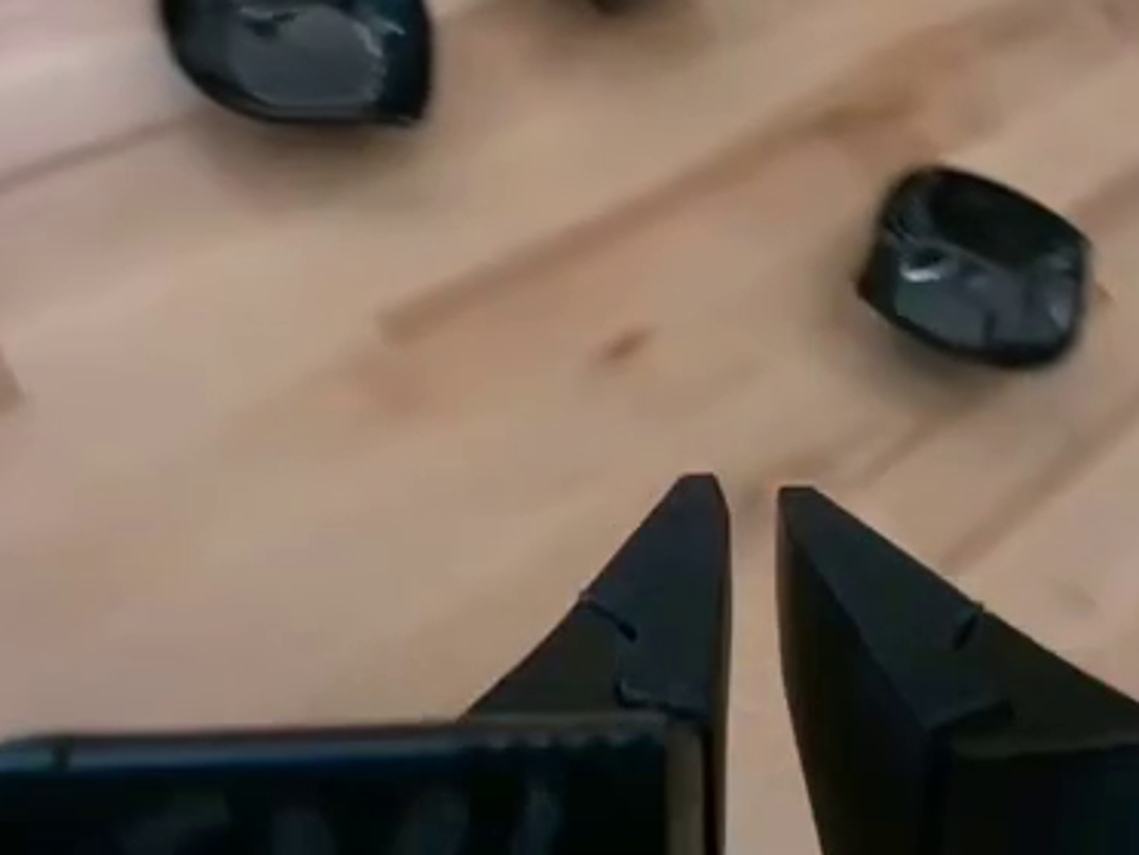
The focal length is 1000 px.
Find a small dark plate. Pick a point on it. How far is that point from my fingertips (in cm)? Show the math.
Where the fingertips would meet: pixel (765, 526), depth ~ 11.0 cm
Small dark plate: pixel (292, 4), depth ~ 32.5 cm
Ahead = object depth - fingertip depth = 32.5 - 11.0 = 21.5 cm
Right of the fingertips ~ -13.5 cm
Down from the fingertips ~ -13.3 cm
Straight-line distance = sqrt(ahead**2 + right**2 + down**2) = sqrt(21.5**2 + (-13.5)**2 + (-13.3)**2) = 28.7 cm
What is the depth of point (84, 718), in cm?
24.9
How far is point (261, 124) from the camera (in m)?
0.33
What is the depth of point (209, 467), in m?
0.28
